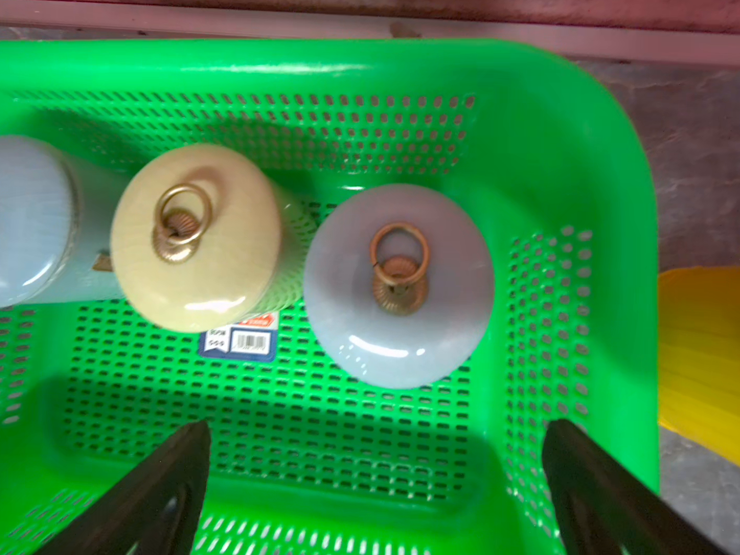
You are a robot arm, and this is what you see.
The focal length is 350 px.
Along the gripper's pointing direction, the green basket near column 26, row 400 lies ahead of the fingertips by 4 inches.
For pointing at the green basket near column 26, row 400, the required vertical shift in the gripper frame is down.
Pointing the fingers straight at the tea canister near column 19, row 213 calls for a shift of 6 inches to the left and 1 inch up.
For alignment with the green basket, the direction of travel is left.
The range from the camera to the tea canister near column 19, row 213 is 6 inches.
